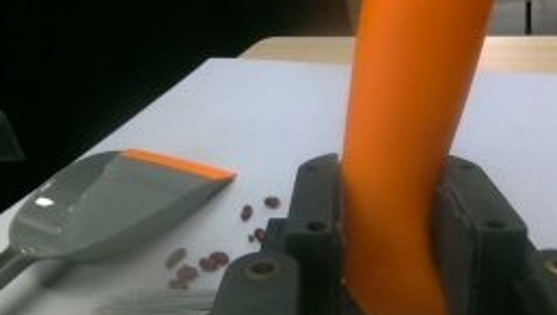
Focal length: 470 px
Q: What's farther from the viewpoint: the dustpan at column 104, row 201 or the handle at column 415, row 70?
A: It would be the dustpan.
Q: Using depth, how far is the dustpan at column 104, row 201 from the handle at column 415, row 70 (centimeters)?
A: I get 43.8cm.
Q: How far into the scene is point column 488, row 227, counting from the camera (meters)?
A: Roughly 0.067m from the viewpoint.
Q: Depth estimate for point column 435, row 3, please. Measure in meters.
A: Point column 435, row 3 sits about 0.070m away.
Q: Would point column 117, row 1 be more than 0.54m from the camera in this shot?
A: yes
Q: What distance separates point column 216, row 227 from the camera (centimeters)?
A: It's roughly 37.1cm from the lens.
